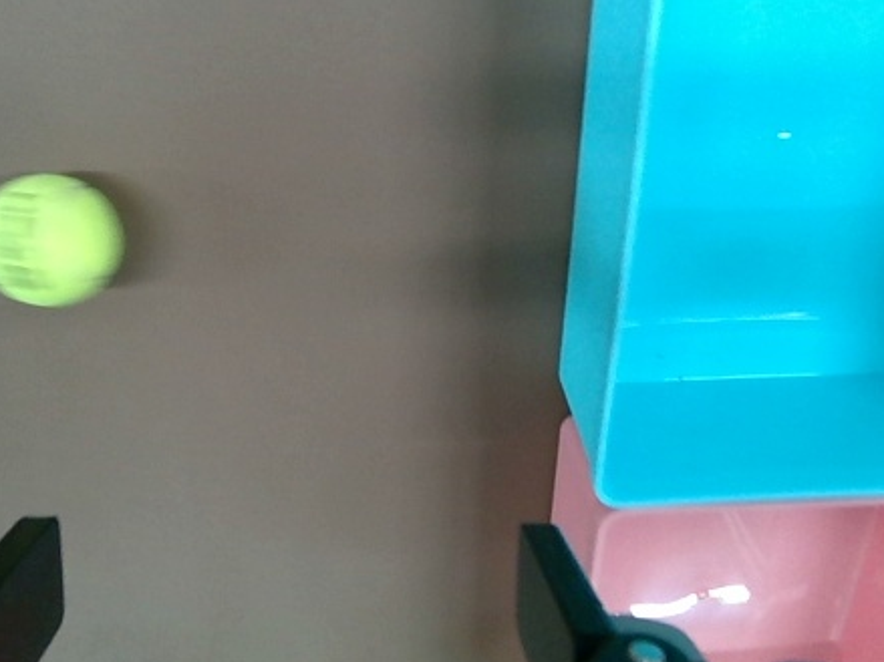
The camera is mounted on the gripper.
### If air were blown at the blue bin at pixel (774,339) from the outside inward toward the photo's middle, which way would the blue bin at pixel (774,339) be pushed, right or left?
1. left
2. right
1

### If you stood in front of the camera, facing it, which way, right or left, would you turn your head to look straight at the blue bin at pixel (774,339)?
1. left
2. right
1

